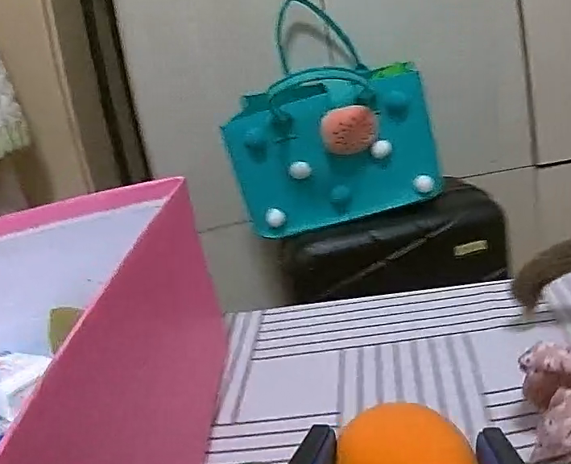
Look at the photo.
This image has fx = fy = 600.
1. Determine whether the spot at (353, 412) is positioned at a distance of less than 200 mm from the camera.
nope
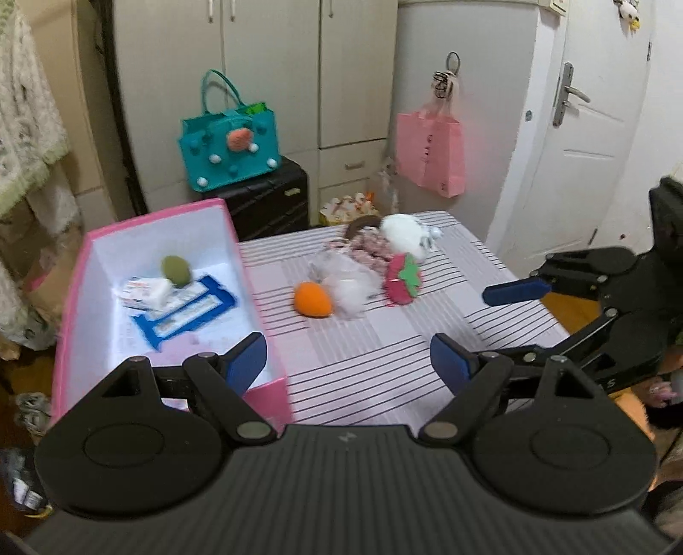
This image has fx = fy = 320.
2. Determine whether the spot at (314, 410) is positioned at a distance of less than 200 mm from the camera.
nope
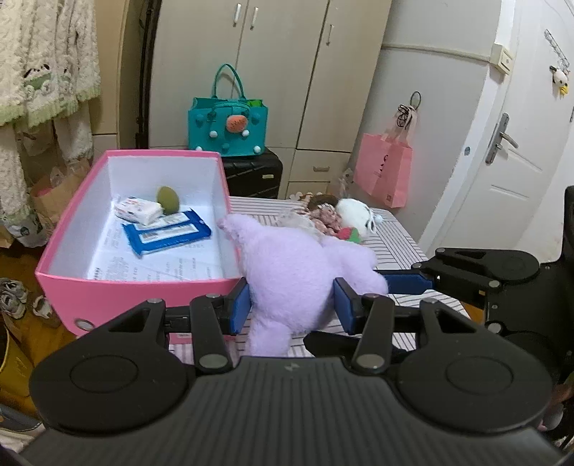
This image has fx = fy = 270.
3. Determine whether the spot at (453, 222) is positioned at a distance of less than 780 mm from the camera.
nope
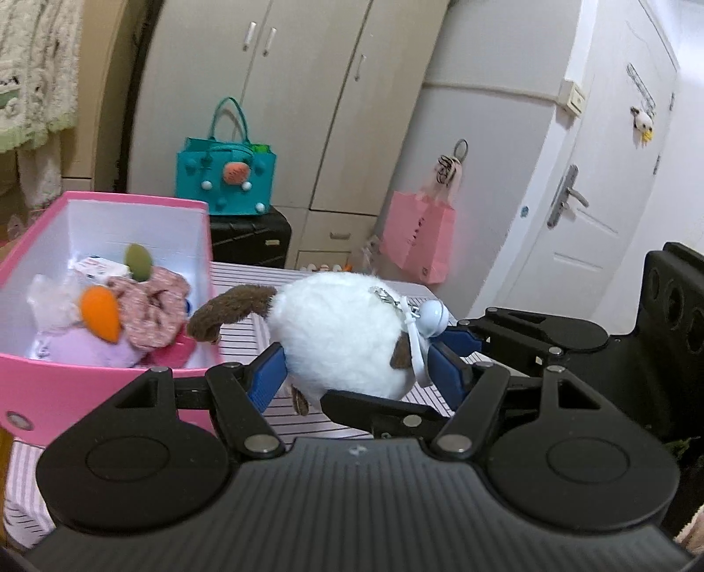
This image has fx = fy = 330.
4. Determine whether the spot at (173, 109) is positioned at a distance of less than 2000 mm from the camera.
yep
